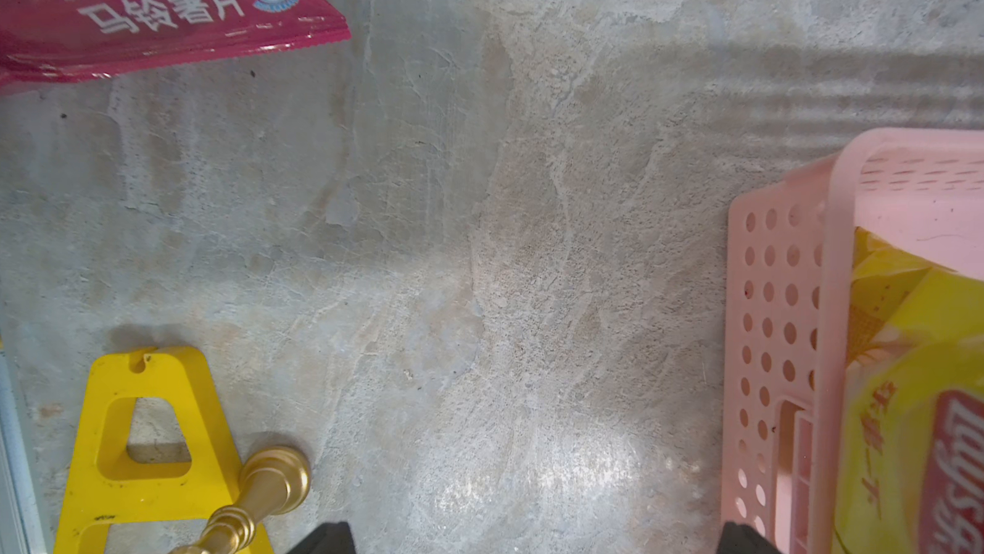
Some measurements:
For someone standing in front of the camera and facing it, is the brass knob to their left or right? right
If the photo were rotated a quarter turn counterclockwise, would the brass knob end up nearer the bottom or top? bottom
